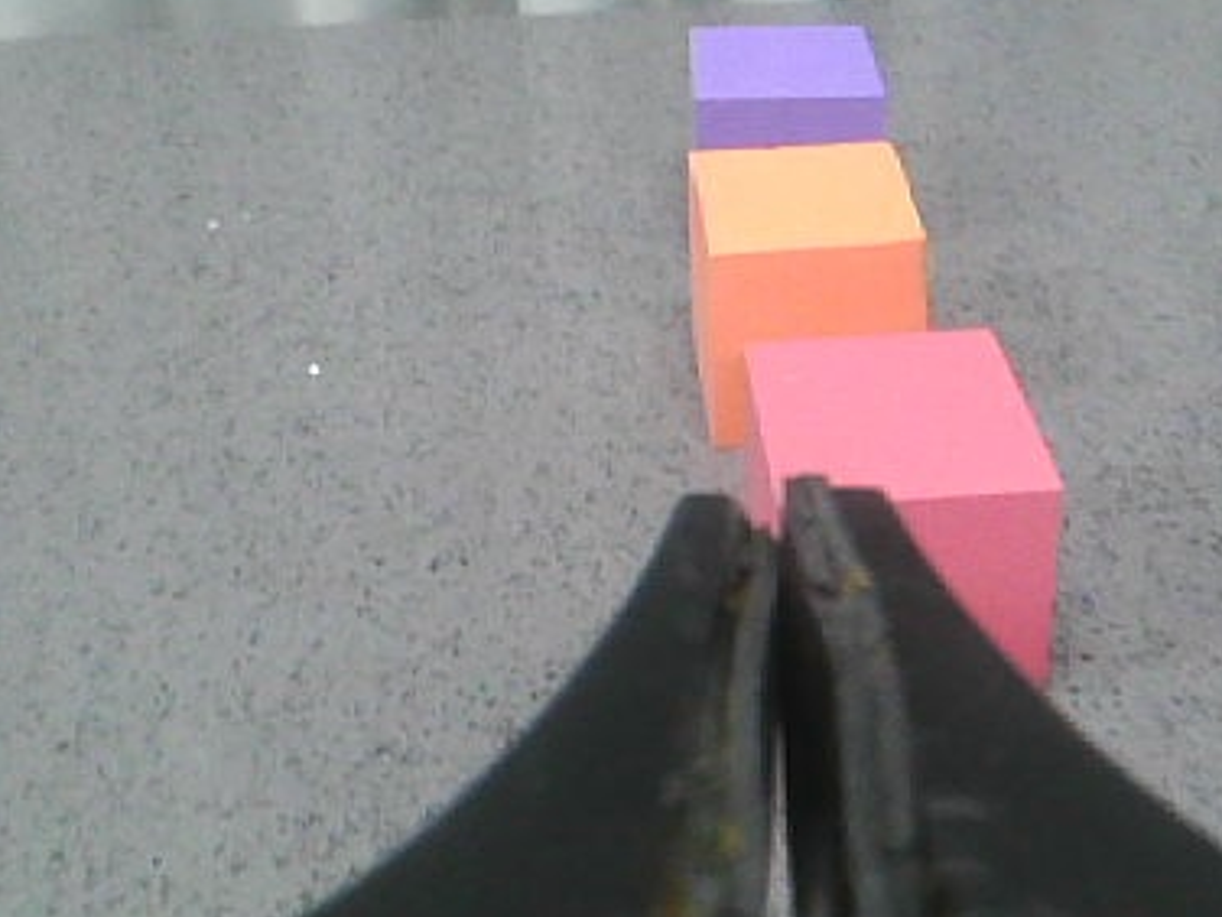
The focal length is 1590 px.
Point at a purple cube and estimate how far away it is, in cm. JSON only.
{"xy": [775, 86], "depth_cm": 50.3}
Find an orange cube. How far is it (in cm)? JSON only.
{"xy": [810, 248], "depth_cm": 41.1}
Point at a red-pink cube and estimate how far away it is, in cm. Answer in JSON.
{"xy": [918, 417], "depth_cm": 34.7}
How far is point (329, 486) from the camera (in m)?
0.422
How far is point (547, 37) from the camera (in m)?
0.698
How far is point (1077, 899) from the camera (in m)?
0.063
